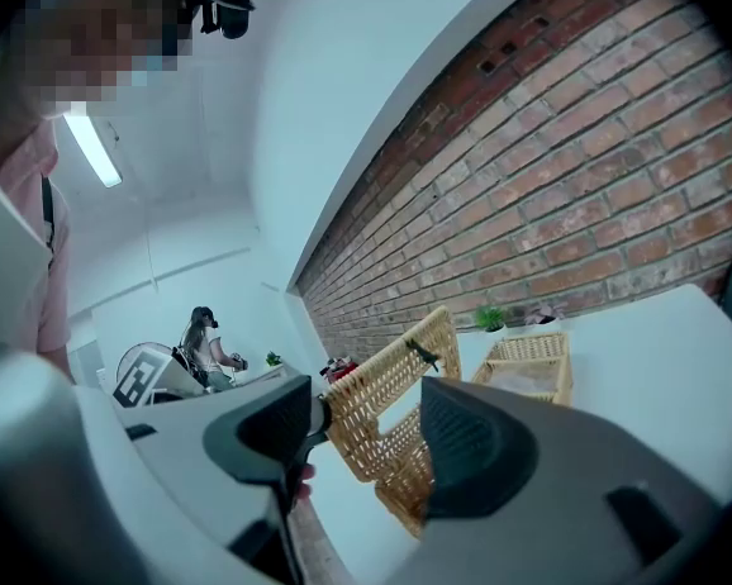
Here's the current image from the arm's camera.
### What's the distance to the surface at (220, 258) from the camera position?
1.805 m

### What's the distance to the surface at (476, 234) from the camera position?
0.445 m

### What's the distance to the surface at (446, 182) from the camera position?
0.450 m

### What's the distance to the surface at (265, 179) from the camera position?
1.257 m

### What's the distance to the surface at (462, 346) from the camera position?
0.509 m

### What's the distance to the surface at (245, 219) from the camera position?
1.996 m

